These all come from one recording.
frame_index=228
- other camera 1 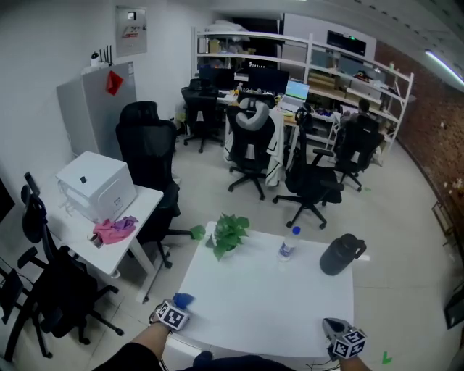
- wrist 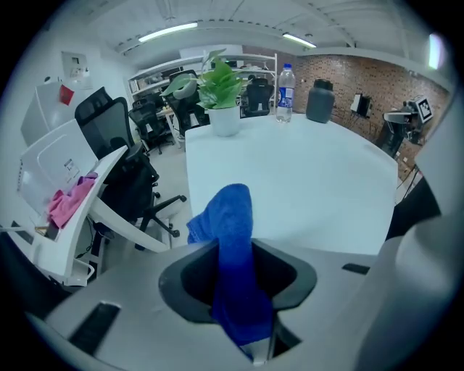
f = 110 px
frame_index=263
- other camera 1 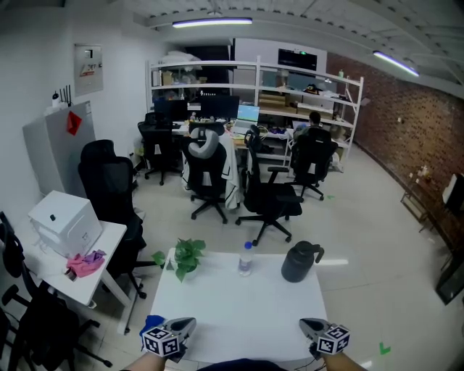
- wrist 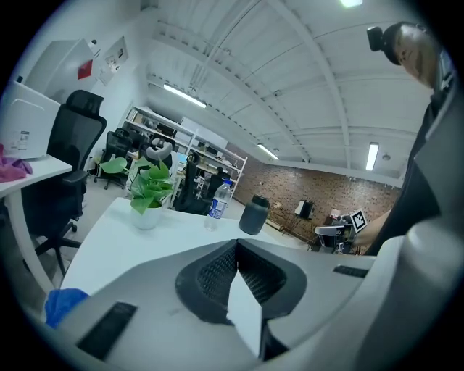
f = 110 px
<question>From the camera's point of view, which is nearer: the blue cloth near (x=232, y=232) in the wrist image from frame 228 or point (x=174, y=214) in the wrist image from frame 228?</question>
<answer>The nearer one is the blue cloth near (x=232, y=232) in the wrist image from frame 228.</answer>
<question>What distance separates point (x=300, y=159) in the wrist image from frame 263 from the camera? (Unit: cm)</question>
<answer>It's about 407.6 centimeters away.</answer>
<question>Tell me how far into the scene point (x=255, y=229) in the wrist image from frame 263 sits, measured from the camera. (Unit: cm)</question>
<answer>Looks like 57.0 centimeters.</answer>
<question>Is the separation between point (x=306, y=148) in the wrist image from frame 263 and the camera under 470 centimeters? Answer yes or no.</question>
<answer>yes</answer>
